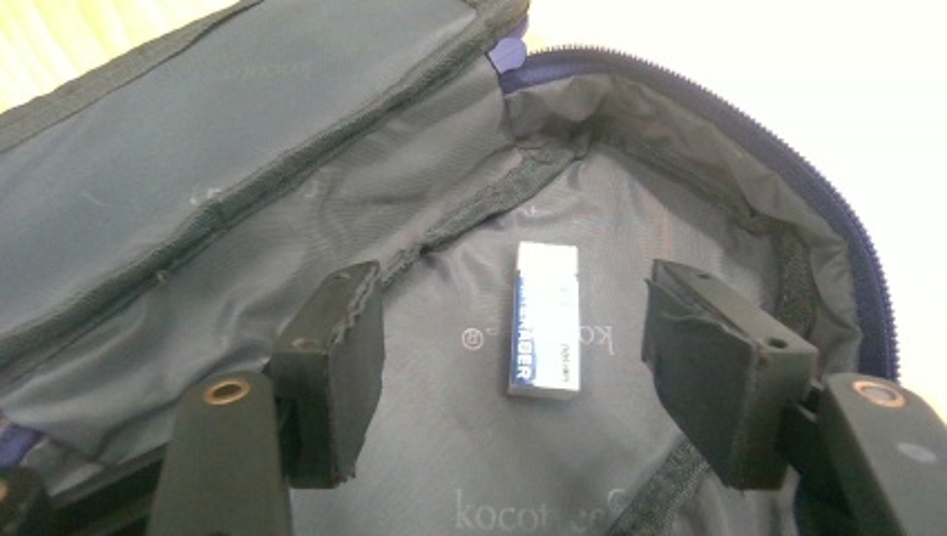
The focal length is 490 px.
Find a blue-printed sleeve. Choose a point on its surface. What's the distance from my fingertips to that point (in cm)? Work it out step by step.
Where the fingertips would meet: at (511, 295), depth ≈ 11.2 cm
Blue-printed sleeve: at (546, 320), depth ≈ 13.3 cm
Forward = object depth - fingertip depth = 13.3 - 11.2 = 2.1 cm
Right of the fingertips ≈ 1.1 cm
Down from the fingertips ≈ 0.8 cm
Total distance = √(forward² + right² + down²) = √(2.1² + 1.1² + 0.8²) = 2.5 cm
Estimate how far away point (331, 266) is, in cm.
14.3
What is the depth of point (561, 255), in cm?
14.2
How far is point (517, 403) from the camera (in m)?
0.132
